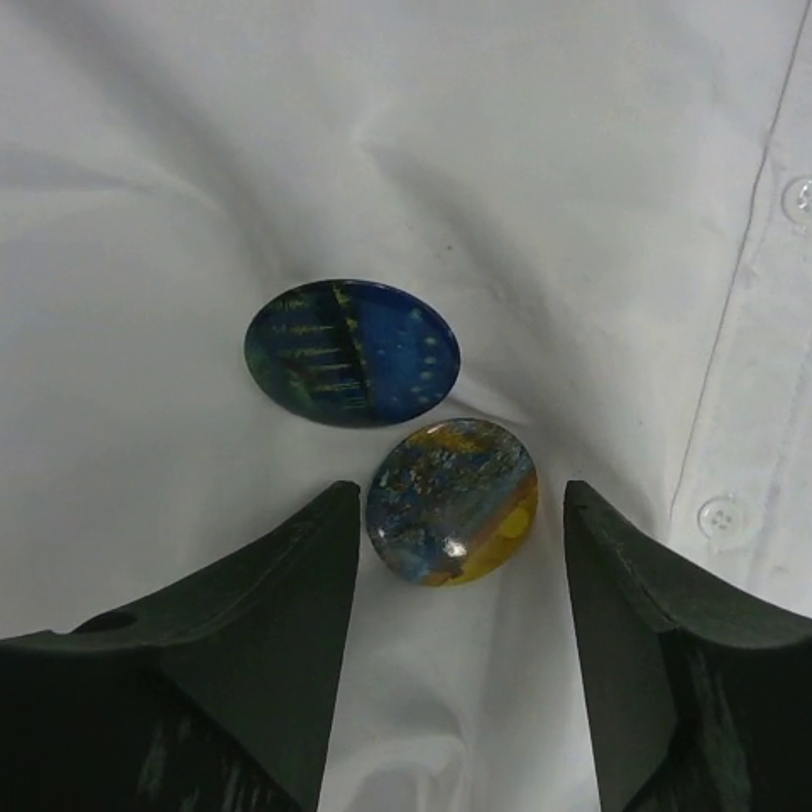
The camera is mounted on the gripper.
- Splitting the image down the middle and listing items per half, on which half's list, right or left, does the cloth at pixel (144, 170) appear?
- Left
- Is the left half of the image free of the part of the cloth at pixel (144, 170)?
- No
